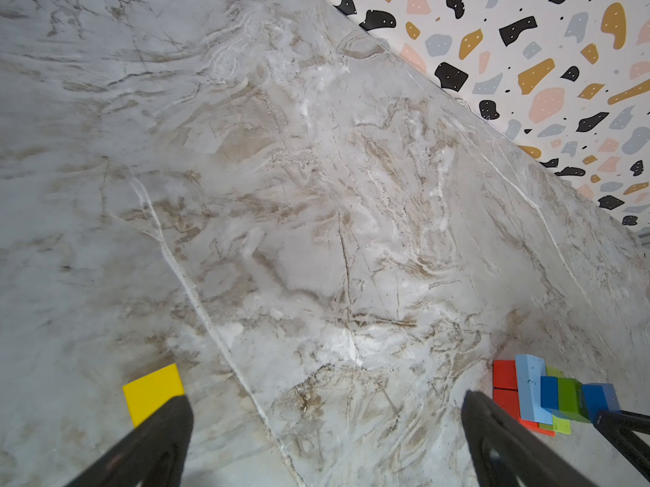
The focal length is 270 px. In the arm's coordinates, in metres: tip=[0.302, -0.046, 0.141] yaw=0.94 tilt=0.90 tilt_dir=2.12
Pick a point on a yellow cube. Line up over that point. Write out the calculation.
Yellow cube: at (148, 393)
Going straight down, the gripper lands at: (248, 387)
Error right in the picture ≈ -0.064 m
Error up in the picture ≈ 0.001 m
Picture right, in the arm's axes = (cos(yaw), sin(yaw)) = (cos(0.94), sin(0.94)) = (0.590, 0.808)
Picture up, in the arm's axes = (-sin(yaw), cos(yaw)) = (-0.808, 0.590)
Move = error right · picture right + error up · picture up = -0.064 · (0.590, 0.808) + 0.001 · (-0.808, 0.590) = (-0.039, -0.051) m
New position = tip + move = (0.302, -0.046) + (-0.039, -0.051) = (0.263, -0.097) m
Distance to move = √((-0.039)² + (-0.051)²) = 0.064 m
Lined up to begin with (within 0.02 m)? 0.064 ≥ 0.02, so no
